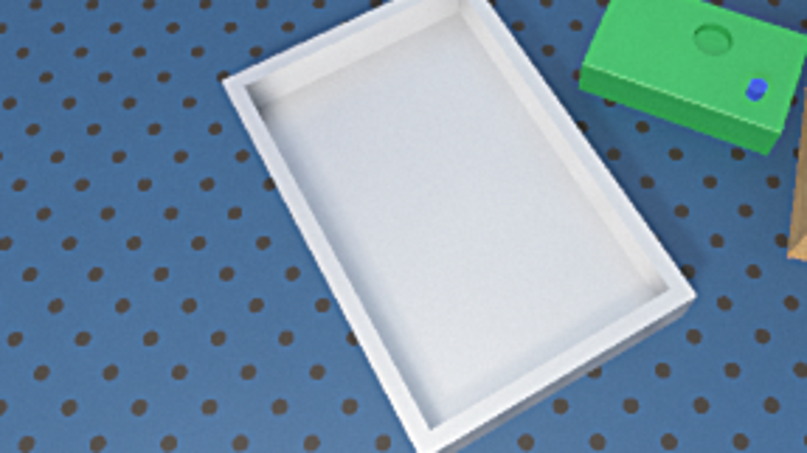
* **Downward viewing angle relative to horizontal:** 67 degrees
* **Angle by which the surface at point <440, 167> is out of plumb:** 90 degrees
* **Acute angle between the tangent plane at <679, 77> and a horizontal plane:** 1 degree
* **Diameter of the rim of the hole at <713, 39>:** 2cm
